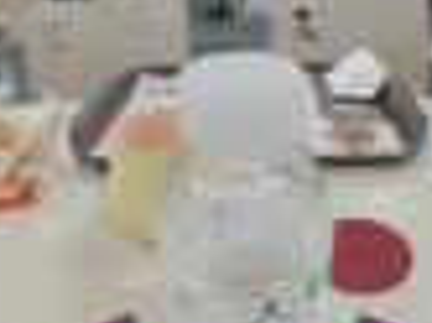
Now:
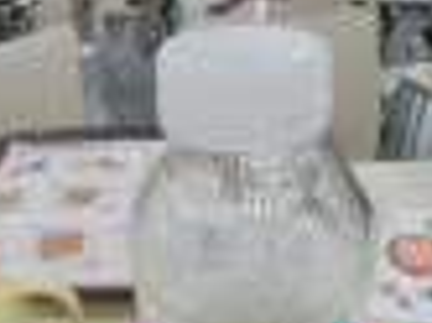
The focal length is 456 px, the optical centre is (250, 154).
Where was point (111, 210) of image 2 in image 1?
hidden
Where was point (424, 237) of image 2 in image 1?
out of view
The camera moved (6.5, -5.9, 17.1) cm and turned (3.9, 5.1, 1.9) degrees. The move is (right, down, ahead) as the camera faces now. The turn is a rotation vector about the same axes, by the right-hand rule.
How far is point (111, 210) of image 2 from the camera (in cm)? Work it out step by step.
Match in image 1: hidden, so can't triangulate
Depth ≈ 40.4 cm
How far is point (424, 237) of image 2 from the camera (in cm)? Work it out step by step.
Match in image 1: out of view, so can't triangulate
Depth ≈ 37.5 cm
